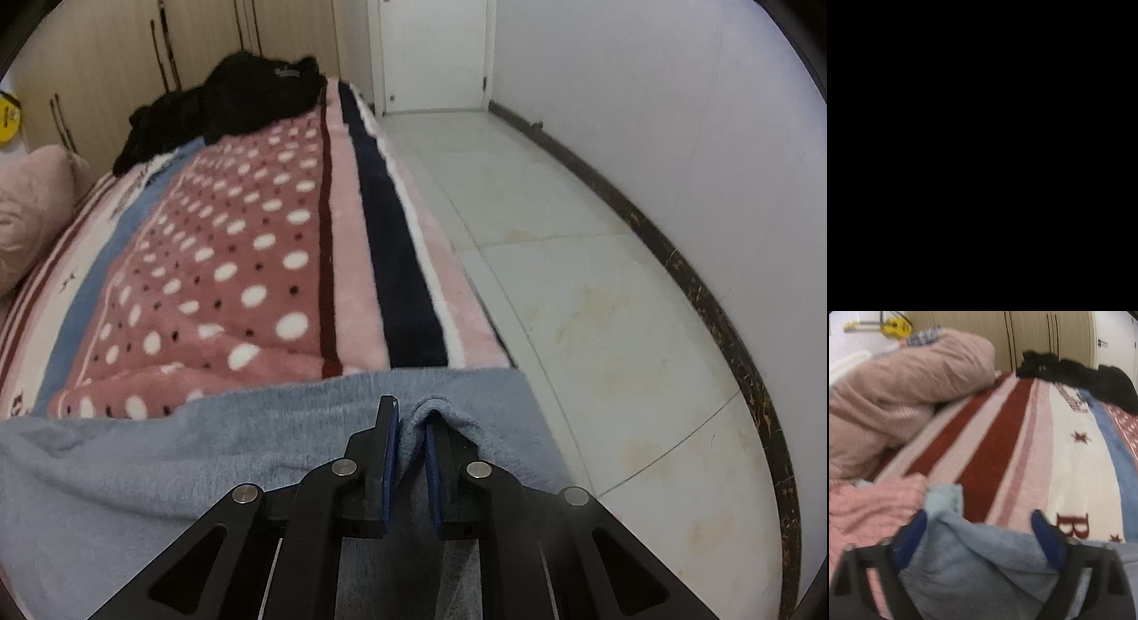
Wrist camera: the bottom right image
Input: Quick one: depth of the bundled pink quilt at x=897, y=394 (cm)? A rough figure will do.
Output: 28cm
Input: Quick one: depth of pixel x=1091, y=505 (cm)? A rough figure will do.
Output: 17cm
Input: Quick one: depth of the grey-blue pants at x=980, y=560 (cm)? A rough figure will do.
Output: 13cm
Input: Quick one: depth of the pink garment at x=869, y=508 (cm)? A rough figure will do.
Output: 14cm
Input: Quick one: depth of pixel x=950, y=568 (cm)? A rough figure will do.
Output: 12cm
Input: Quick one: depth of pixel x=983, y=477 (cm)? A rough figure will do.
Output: 24cm
